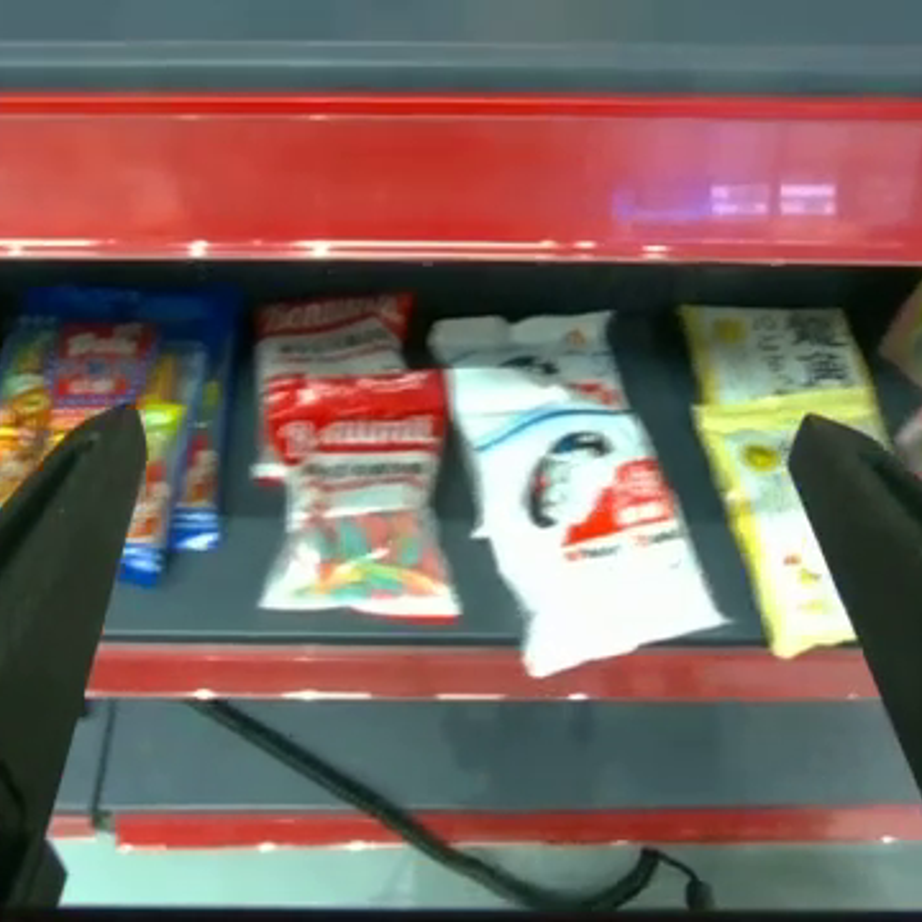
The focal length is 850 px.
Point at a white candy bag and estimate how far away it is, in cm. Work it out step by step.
Location: (574, 500)
Edges: (478, 507), (650, 449)
Size in the image = sqrt((650 - 478)^2 + (507 - 449)^2) = 182 px
Actual size: about 11.8 cm
Distance from the camera = focal length * actual size / size in the image = 850 * 11.8 / 182 = 55.1 cm
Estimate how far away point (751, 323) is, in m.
0.659
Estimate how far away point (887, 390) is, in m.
0.651
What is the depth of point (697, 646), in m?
0.540
